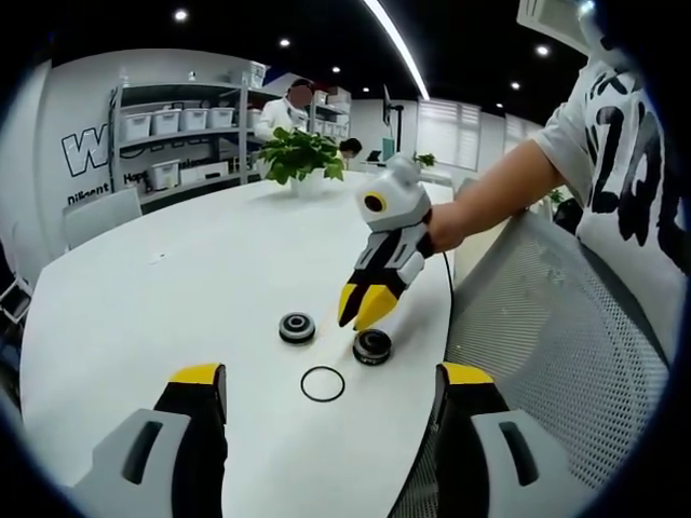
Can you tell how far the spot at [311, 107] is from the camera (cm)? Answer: 306.9 centimeters, roughly.
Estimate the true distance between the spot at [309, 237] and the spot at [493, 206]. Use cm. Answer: approx 39.5 centimeters
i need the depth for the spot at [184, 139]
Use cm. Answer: Somewhere near 179.9 centimeters.
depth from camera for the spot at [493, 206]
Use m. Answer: Close to 0.260 meters.
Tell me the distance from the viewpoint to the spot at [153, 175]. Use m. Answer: The camera is 1.559 meters from the spot at [153, 175].
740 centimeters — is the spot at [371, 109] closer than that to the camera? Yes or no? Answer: yes
